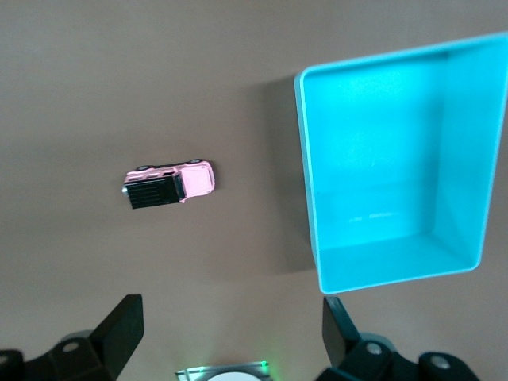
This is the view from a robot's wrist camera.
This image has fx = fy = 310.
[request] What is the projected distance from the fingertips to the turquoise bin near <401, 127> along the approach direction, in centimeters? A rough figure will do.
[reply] around 32 centimeters
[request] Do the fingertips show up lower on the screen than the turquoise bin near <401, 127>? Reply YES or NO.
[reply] YES
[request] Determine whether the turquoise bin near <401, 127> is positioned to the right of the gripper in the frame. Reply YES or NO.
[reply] YES
